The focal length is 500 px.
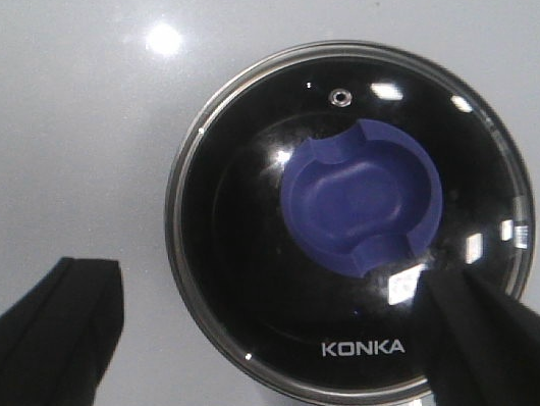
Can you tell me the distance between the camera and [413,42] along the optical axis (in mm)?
338

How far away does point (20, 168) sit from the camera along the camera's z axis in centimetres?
33.6

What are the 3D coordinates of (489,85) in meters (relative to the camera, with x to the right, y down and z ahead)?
(0.147, -0.079, 0.334)

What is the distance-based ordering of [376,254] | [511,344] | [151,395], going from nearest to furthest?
[511,344]
[376,254]
[151,395]

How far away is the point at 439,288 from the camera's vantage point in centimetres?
10.2

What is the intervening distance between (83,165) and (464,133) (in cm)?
23.9

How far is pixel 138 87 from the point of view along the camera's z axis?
34.1 centimetres

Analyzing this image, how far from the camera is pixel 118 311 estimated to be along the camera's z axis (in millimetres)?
107

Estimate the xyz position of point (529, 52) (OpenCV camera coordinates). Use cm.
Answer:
(17.5, -10.2, 33.7)

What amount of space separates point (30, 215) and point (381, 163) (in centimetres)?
24.6

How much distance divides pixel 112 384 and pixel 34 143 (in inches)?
6.52

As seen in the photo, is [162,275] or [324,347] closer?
[324,347]

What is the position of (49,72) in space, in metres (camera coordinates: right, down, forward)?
(-0.153, -0.090, 0.344)

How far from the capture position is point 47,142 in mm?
338

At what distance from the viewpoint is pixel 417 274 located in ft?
0.720

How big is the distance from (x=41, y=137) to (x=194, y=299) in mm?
182

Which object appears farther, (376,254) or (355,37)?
(355,37)

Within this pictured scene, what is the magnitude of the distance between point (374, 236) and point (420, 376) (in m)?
0.078

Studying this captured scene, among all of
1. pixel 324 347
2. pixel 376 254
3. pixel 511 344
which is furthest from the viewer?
pixel 324 347

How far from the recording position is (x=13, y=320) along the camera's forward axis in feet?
0.286

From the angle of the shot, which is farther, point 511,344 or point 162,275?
point 162,275

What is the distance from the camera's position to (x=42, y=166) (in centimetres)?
33.6

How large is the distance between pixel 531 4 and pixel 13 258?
15.23 inches
